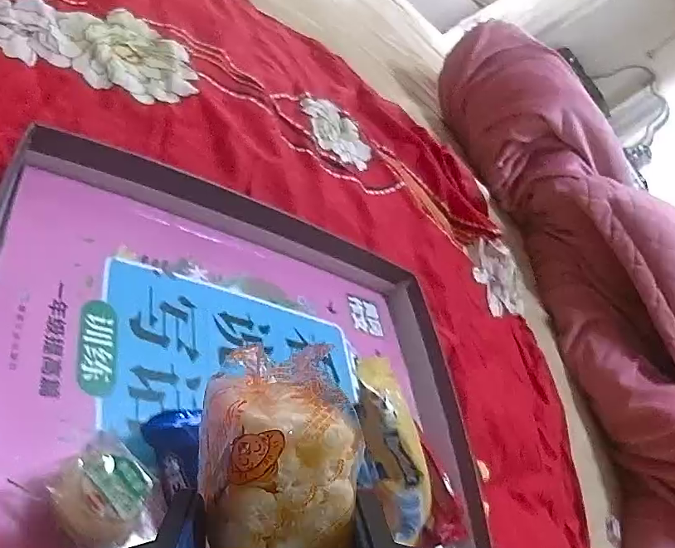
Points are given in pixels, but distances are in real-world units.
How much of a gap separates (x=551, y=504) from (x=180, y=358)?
1.315 feet

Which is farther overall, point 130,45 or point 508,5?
point 508,5

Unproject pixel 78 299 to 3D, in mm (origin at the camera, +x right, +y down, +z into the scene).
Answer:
(-122, 9, 221)

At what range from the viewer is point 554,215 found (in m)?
0.798

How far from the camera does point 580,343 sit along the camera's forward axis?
0.696m

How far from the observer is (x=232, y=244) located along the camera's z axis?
32.2 cm

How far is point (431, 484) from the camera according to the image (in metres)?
0.286

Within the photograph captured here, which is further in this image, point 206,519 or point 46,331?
point 46,331

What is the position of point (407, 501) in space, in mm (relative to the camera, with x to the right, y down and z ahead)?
(41, 123, 259)

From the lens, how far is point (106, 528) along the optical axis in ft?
0.482

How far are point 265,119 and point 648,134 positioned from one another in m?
3.164

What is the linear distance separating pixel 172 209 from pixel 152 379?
4.57 inches

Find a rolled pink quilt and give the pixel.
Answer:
(622, 301)

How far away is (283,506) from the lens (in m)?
0.097

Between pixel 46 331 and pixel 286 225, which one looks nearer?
pixel 46 331

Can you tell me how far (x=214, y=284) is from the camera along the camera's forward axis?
0.951 ft

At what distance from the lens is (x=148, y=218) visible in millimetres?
284

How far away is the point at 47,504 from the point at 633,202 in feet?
2.714

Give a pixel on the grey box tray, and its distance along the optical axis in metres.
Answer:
(200, 193), 0.298 metres
